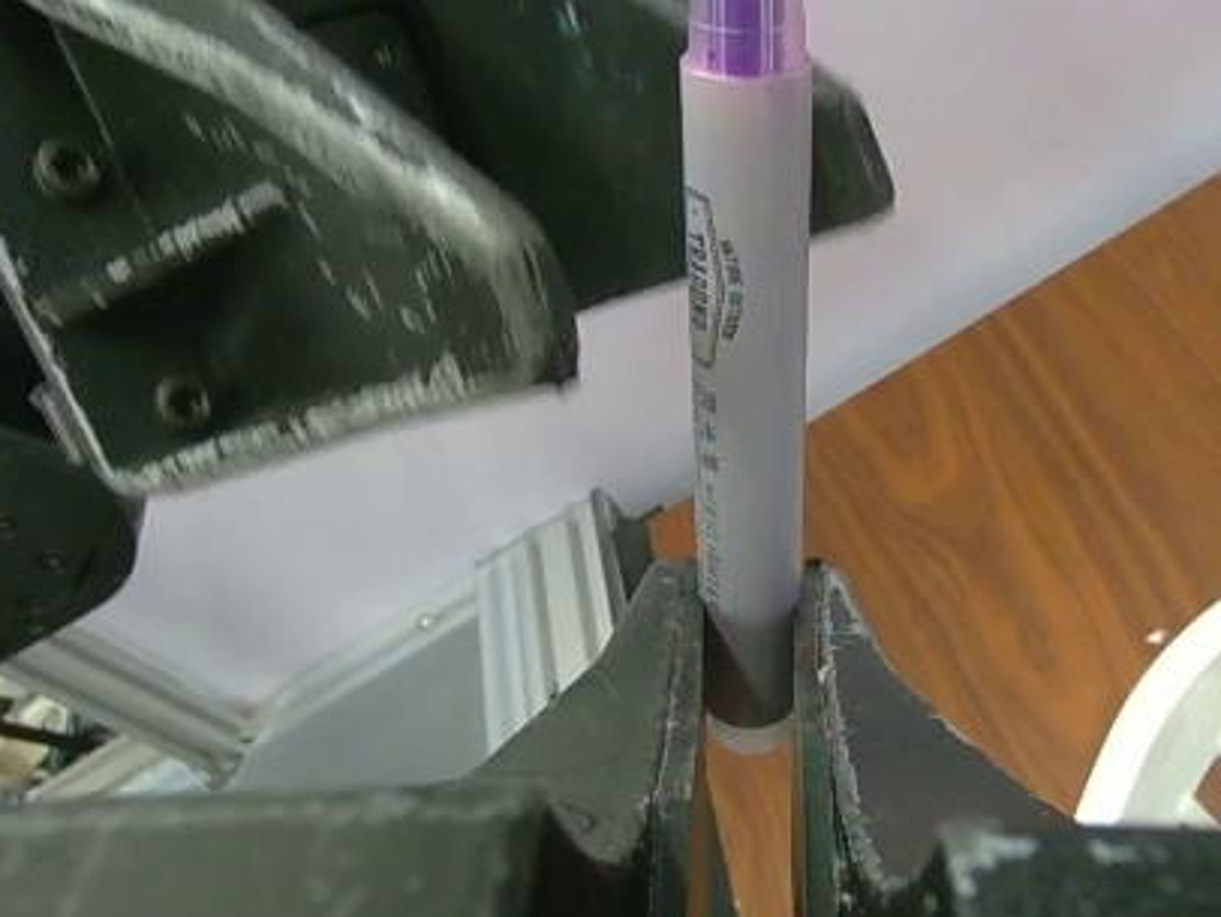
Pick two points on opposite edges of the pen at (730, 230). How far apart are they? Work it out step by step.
True size ≈ 1.1 cm
Edges: (687, 230), (807, 230)
Size in pixels = 807 - 687 = 120 px
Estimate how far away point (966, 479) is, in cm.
59.3
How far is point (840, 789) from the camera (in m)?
0.080
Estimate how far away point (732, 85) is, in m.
0.095
